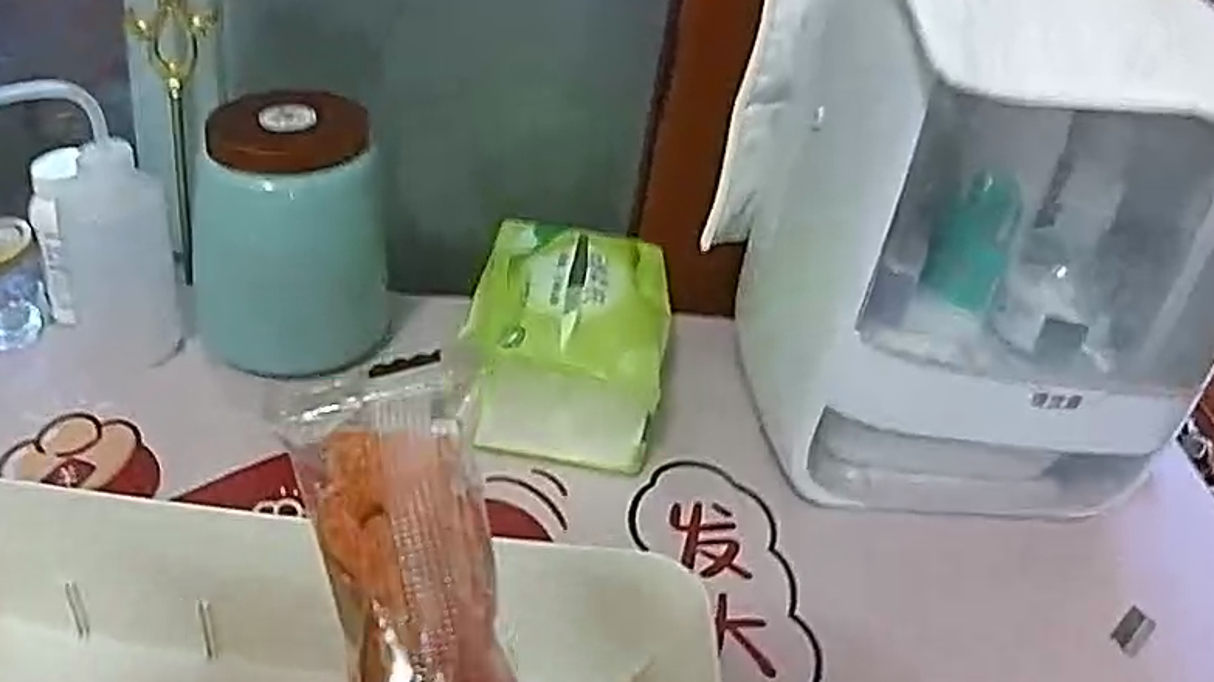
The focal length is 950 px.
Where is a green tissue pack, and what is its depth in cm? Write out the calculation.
Pixel: (566, 315)
Edges: (465, 327), (664, 361)
Apparent size = √((664 - 465)² + (361 - 327)²) = 202 px
True size ≈ 10.2 cm
Distance = focal length × true size / apparent size = 950 × 10.2 / 202 = 48.0 cm
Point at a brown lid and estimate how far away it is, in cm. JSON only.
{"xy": [282, 134], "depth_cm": 45.1}
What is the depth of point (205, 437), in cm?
48.3
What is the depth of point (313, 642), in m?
0.372
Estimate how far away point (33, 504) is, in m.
0.334
